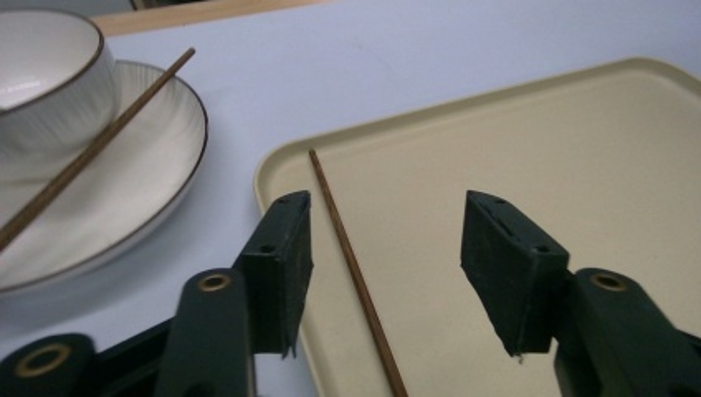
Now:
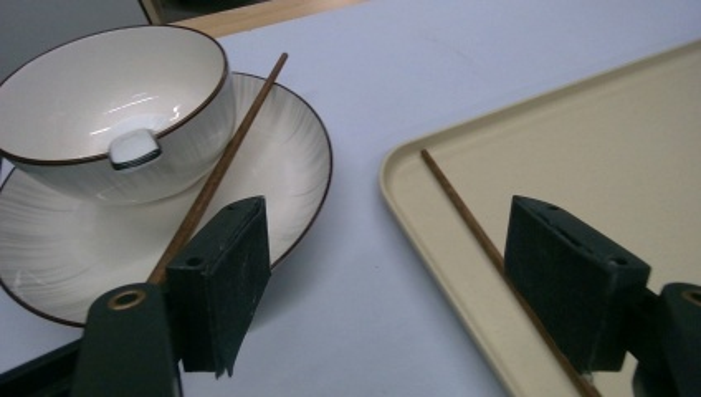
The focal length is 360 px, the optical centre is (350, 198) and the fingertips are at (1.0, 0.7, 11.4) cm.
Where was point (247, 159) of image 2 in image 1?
[134, 148]
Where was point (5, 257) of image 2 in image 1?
out of view
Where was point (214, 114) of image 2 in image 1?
[73, 99]
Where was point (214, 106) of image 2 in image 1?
[72, 91]
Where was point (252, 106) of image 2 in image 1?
[141, 97]
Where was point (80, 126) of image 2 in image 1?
out of view
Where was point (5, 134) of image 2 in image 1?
out of view
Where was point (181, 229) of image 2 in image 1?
[26, 208]
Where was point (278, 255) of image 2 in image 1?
[109, 244]
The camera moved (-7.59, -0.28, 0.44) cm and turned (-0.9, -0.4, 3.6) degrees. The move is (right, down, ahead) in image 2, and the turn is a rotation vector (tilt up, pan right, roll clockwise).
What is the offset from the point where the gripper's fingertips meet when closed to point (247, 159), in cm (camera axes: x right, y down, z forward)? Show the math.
Same point in image 1: (134, 148)
Lens distortion: small
Without the rotation = (134, 148) rotated by (0.9, 0.4, -3.6) degrees = (134, 156)
Disparity in x = 134 - 247 = -113 px
Pixels from centre = 134 - 350 = -216 px
Depth = (focal length × move right - pixels from centre × move ahead) / disparity = (360 × (-7.59) - (-216) × 0.44) / (-113) = (-2732.4 - (-95.04)) / (-113) = -2637.36 / (-113) = 23.3 cm
Right of the camera = (x - centre x) × depth / focal length = (247 - 350) × 23.3 / 360 = -6.7 cm
Down from the camera = (y - centre y) × depth / focal length = (159 - 198) × 23.3 / 360 = -2.5 cm
Offset = (right, down, depth) - fingertips = (-6.7, -2.5, 23.3) - (1.0, 0.7, 11.4) = (-7.7, -3.2, 11.9) cm
Would closing now pinch that exact spot? no
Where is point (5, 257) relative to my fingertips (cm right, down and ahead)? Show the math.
Same point in image 1: out of view, so can't triangulate
Depth ≈ 17.5 cm
Right of the camera = (x - centre x) × depth / focal length = (5 - 350) × 17.5 / 360 = -16.8 cm
Down from the camera = (y - centre y) × depth / focal length = (257 - 198) × 17.5 / 360 = 2.9 cm
Offset = (right, down, depth) - fingertips = (-16.8, 2.9, 17.5) - (1.0, 0.7, 11.4) = (-17.8, 2.2, 6.1) cm
Would closing now pinch that exact spot? no
